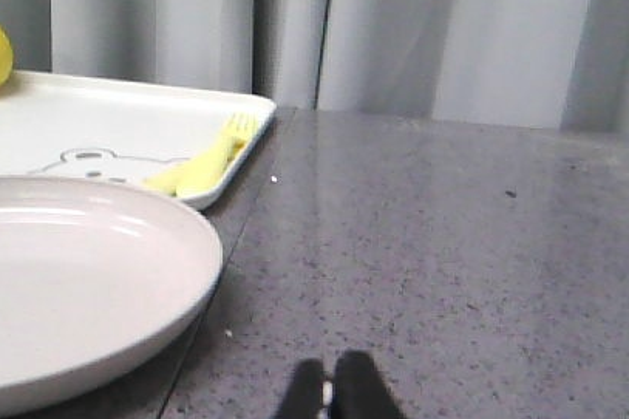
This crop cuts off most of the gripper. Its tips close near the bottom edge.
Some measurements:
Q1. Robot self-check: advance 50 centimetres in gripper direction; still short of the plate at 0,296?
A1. Nope.

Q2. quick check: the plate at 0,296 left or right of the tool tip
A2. Left.

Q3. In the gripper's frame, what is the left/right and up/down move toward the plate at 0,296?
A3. Left: 14.7 centimetres, down: 8.5 centimetres.

